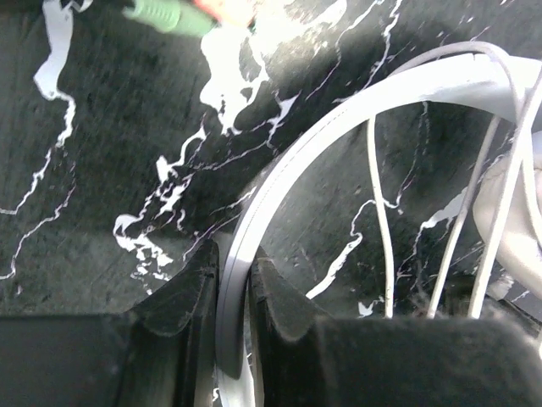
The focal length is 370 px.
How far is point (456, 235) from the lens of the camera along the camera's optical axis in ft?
0.601

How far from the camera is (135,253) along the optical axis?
15.1 cm

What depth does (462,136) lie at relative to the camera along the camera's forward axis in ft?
0.536

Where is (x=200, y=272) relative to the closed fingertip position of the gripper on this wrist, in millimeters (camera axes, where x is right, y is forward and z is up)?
(-5, -44, -1)

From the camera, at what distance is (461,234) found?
19.3cm

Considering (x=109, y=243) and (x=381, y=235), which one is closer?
(x=109, y=243)

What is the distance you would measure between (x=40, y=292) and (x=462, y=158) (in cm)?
19.4

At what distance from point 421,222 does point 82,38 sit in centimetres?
16.1

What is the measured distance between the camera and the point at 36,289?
5.77 inches

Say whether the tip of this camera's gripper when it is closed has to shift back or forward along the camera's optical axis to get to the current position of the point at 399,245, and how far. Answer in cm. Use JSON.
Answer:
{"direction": "forward", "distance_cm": 3.8}

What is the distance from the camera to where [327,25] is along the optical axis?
0.126 m

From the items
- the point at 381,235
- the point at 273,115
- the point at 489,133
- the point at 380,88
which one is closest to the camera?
the point at 380,88

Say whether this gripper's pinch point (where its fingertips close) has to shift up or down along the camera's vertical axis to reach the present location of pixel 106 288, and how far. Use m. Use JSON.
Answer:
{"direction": "down", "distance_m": 0.019}

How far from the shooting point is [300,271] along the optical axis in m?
0.179

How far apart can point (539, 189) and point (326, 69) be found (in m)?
0.085

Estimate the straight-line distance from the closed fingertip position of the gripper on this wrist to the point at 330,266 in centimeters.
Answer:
5.7

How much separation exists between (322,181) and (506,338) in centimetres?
12.4

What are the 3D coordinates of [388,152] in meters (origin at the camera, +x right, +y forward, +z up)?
(0.049, 0.158, 0.021)

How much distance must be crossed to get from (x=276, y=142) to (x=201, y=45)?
4.4 centimetres

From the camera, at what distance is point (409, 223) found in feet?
0.594

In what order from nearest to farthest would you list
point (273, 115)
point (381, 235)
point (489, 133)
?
point (273, 115) < point (489, 133) < point (381, 235)

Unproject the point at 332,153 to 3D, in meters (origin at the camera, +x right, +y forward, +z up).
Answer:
(0.024, 0.151, 0.020)

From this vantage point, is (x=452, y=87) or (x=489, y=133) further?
(x=489, y=133)

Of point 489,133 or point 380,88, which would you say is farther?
point 489,133

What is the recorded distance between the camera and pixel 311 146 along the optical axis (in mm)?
111

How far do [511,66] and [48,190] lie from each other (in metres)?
0.158

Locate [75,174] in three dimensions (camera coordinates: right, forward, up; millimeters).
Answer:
(-71, 127, 11)
